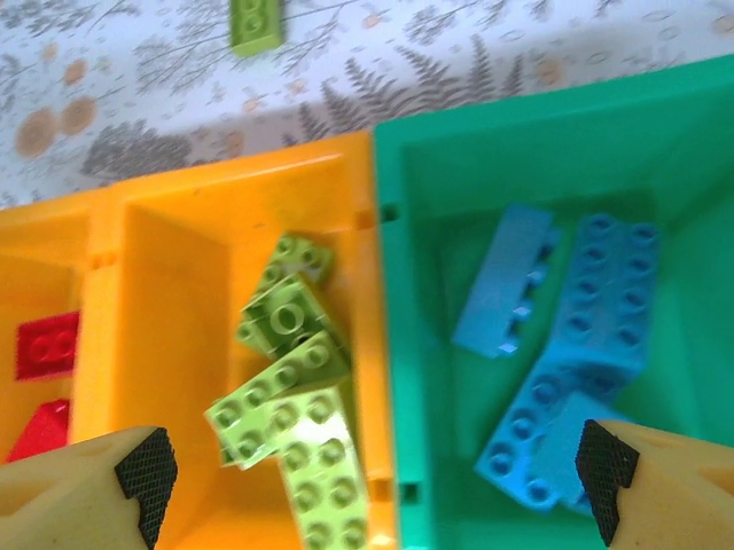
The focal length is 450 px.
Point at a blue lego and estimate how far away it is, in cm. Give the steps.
Position in the image: (513, 266)
Opposite edges: (480, 353), (537, 210)
Size in pixels = sqrt((537 - 480)^2 + (353 - 210)^2) = 154 px
Real size: about 6.2 cm
Depth = focal length * real size / size in pixels = 450 * 6.2 / 154 = 18.1 cm
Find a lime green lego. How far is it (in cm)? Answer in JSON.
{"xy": [256, 33], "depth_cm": 27.1}
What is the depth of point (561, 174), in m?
0.180
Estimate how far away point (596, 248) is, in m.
0.173
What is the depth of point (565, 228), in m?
0.205
